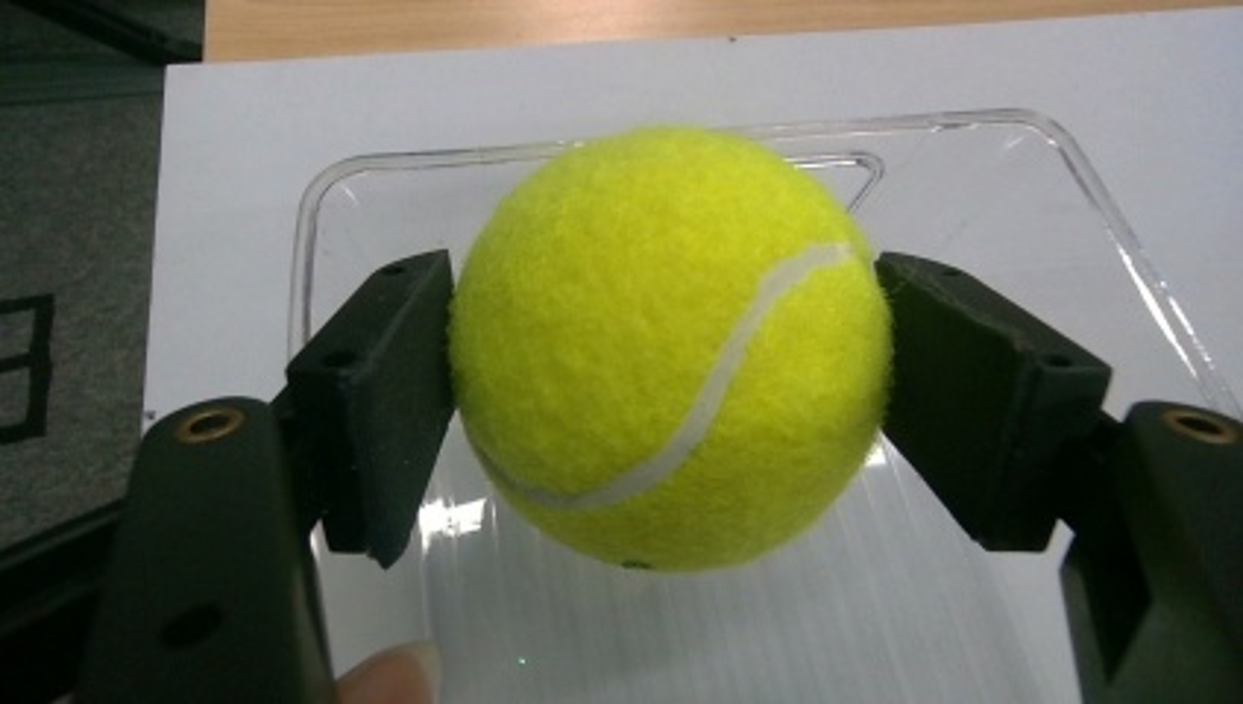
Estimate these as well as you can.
- the yellow tennis ball measured width: 6.6cm.
